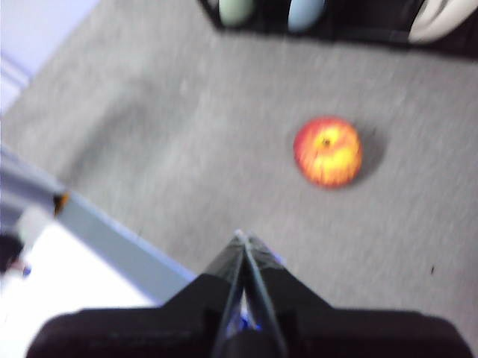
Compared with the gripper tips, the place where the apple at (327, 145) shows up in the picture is higher.
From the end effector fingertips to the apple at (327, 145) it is 23.0 cm.
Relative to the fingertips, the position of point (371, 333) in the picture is lower.
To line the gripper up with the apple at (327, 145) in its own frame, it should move 8.4 cm to the right and 2.0 cm down.
